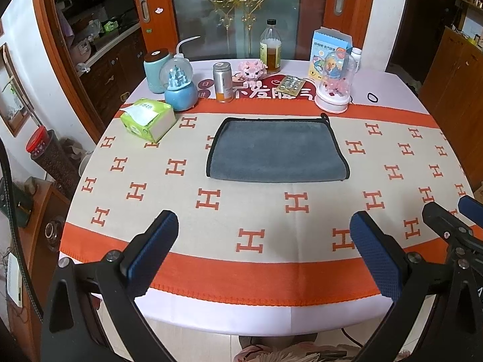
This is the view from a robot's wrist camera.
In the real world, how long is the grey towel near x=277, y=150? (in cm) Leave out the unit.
29.7
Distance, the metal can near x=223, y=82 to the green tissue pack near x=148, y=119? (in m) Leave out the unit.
0.225
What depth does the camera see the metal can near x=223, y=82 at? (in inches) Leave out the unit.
21.1
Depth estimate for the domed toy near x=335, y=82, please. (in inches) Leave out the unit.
20.0
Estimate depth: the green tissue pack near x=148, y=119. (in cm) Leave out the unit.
44.7
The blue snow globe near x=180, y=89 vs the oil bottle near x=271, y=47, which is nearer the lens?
blue snow globe
